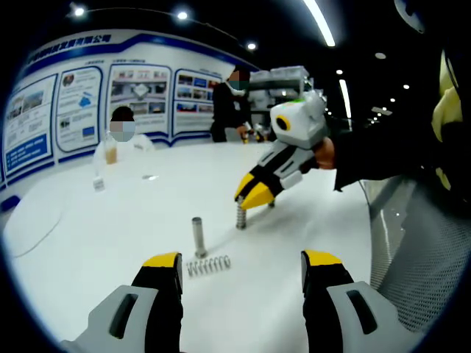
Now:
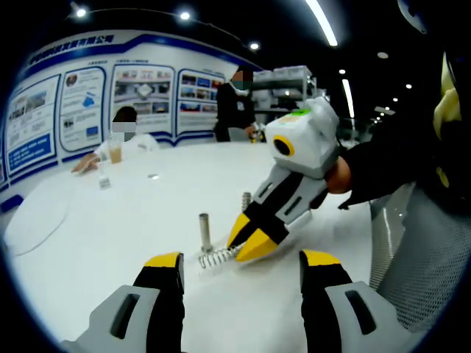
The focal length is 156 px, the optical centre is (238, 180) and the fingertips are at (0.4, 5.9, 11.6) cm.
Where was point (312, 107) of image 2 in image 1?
[305, 97]
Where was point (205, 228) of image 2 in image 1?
[199, 232]
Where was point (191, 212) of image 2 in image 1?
[185, 215]
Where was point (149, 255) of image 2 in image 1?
[148, 256]
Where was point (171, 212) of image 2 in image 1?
[165, 215]
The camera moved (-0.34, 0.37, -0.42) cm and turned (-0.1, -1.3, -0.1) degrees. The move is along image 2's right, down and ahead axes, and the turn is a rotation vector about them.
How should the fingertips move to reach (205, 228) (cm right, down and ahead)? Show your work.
Same point in image 1: (199, 232)
Lens distortion: small
Corrected for the turn = (199, 232) rotated by (0.1, 1.3, 0.1) degrees = (203, 231)
Parallax in y = 231 - 228 = 3 px, too small to triangulate
Depth by eye ≈ 17.9 cm
Right of the camera ≈ -4.0 cm
Down from the camera ≈ 5.8 cm
From the fingertips = (right, down, depth) - fingertips = (-4.0, 5.8, 17.9) - (0.4, 5.9, 11.6) = (-4.4, -0.1, 6.3) cm
Between the fingers? no
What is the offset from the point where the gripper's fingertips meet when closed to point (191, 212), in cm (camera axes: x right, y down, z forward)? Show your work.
Same point in image 1: (185, 215)
Lens distortion: small
Corrected for the turn = (185, 215) rotated by (0.1, 1.3, 0.1) degrees = (189, 214)
Parallax in x = 189 - 191 = -2 px, too small to triangulate
Depth by eye ≈ 28.5 cm
Right of the camera ≈ -9.0 cm
Down from the camera ≈ 6.2 cm
From the fingertips = (right, down, depth) - fingertips = (-9.0, 6.2, 28.5) - (0.4, 5.9, 11.6) = (-9.4, 0.3, 16.9) cm
Between the fingers? no
